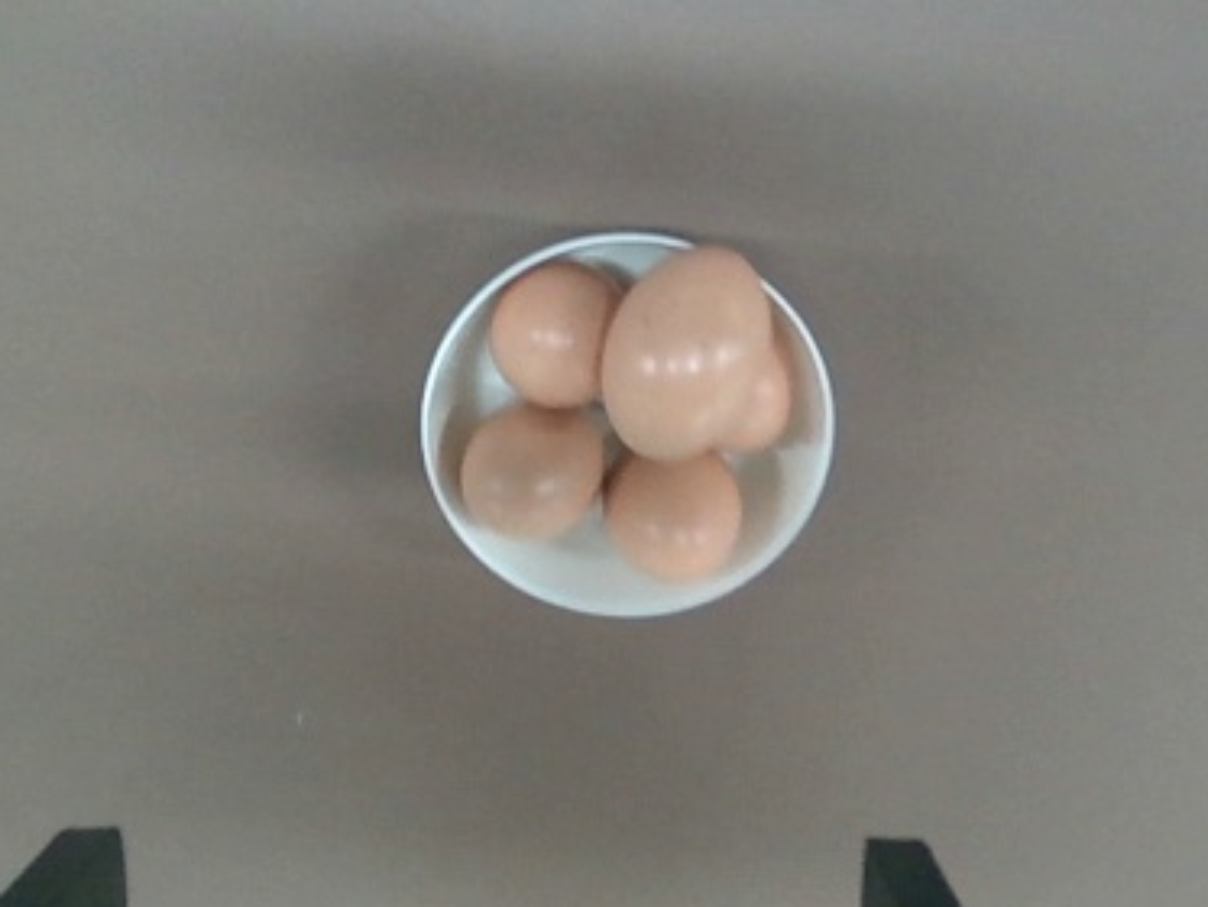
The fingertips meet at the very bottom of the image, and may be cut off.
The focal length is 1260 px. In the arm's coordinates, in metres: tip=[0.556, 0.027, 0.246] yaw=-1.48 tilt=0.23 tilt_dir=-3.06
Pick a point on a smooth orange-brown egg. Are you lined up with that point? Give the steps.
Smooth orange-brown egg: pixel (532, 458)
Going straight down, the gripper lands at: (542, 384)
Error right in the picture ≈ -0.004 m
Error up in the picture ≈ -0.023 m
Picture right, in the arm's axes = (cos(yaw), sin(yaw)) = (cos(-1.48), sin(-1.48)) = (0.091, -0.996)
Picture up, in the arm's axes = (-sin(yaw), cos(yaw)) = (0.996, 0.091)
Move = error right × picture right + error up × picture up = -0.004 × (0.091, -0.996) + (-0.023) × (0.996, 0.091) = (-0.023, 0.002) m
Target = tip + move = (0.556, 0.027) + (-0.023, 0.002) = (0.533, 0.029) m
Distance to move = √((-0.023)² + 0.002²) = 0.023 m
Lined up (within 0.02 m)? 0.023 ≥ 0.02, so no
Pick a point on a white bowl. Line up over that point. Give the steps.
White bowl: pixel (574, 571)
Going straight down, the gripper lands at: (542, 384)
Error right in the picture ≈ 0.008 m
Error up in the picture ≈ -0.064 m
Picture right, in the arm's axes = (cos(yaw), sin(yaw)) = (cos(-1.48), sin(-1.48)) = (0.091, -0.996)
Picture up, in the arm's axes = (-sin(yaw), cos(yaw)) = (0.996, 0.091)
Move = error right × picture right + error up × picture up = 0.008 × (0.091, -0.996) + (-0.064) × (0.996, 0.091) = (-0.063, -0.014) m
Target = tip + move = (0.556, 0.027) + (-0.063, -0.014) = (0.493, 0.013) m
Distance to move = √((-0.063)² + (-0.014)²) = 0.065 m
Lined up already (within 0.02 m)? 0.065 ≥ 0.02, so no
